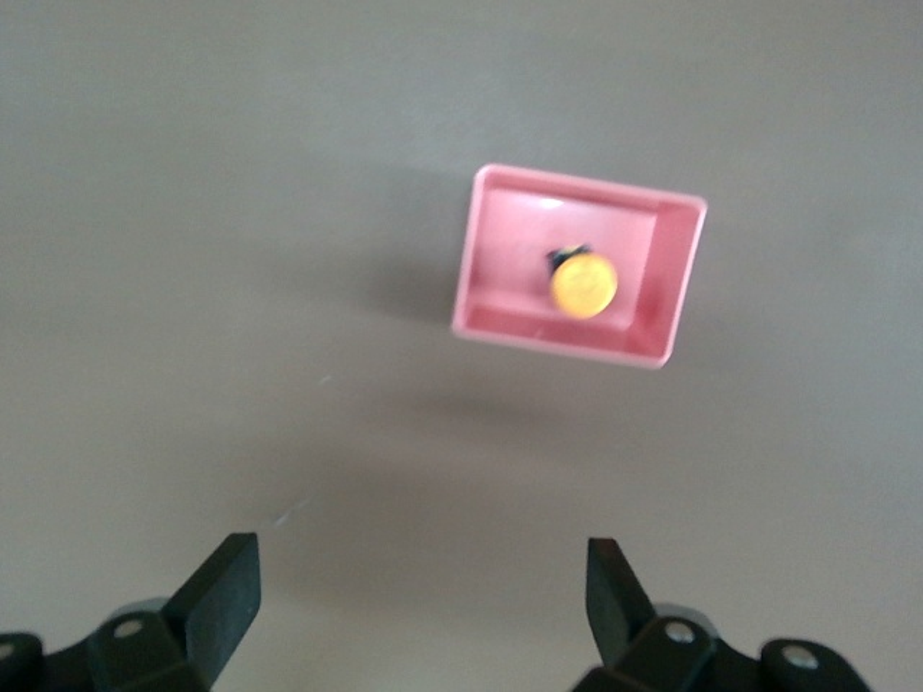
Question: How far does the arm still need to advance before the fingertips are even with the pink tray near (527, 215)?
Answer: roughly 26.4 centimeters

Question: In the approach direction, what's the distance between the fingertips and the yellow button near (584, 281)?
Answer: roughly 18.9 centimeters

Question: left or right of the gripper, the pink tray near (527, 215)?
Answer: right

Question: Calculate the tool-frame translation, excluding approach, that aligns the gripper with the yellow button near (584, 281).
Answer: 8.6 centimeters right and 7.9 centimeters up

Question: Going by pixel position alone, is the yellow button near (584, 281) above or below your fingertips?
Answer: above

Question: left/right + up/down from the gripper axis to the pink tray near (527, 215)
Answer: 5.9 centimeters right and 12.8 centimeters up

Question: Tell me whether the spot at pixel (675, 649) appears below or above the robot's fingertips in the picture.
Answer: below

